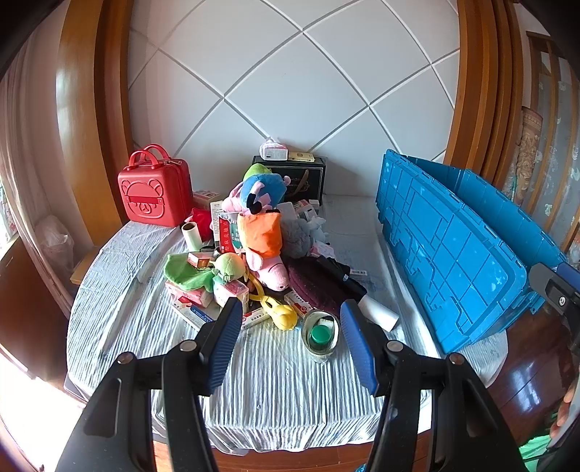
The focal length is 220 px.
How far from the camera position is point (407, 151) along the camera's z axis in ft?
1.699

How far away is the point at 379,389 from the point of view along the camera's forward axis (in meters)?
0.065

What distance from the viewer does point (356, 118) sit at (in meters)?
0.473
